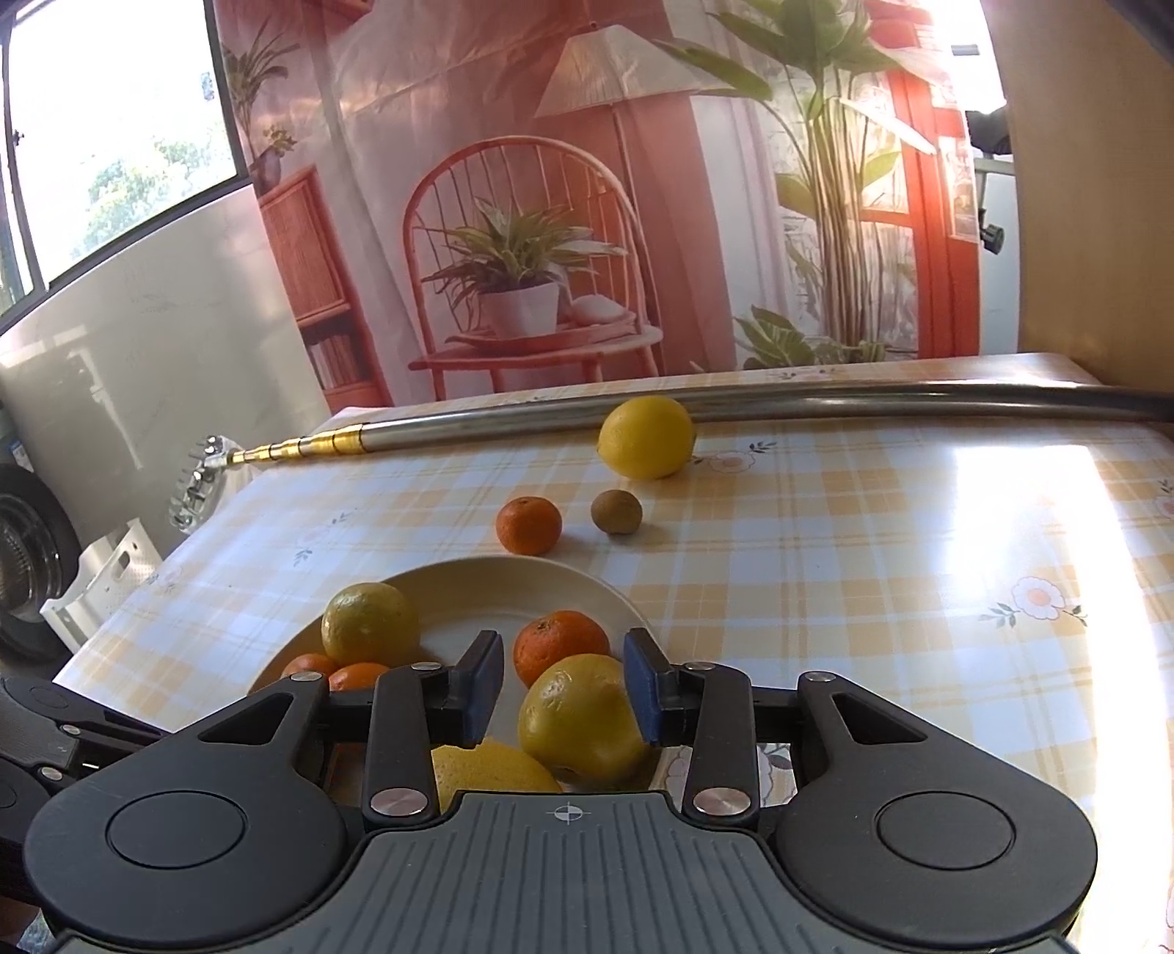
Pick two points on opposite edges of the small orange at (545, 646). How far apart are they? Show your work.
Real size ≈ 3.7 cm
Opposite edges: (514, 660), (599, 625)
Size in pixels = sqrt((599 - 514)^2 + (660 - 625)^2) = 92 px
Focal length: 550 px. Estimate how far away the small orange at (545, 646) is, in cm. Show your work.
Distance from the camera = focal length * real size / size in pixels = 550 * 3.7 / 92 = 22.1 cm
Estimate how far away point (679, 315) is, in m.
0.768
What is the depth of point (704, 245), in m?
0.688
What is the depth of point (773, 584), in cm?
25.0
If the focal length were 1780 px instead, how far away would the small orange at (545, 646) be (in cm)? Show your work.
Distance from the camera = focal length * real size / size in pixels = 1780 * 3.7 / 92 = 71.6 cm
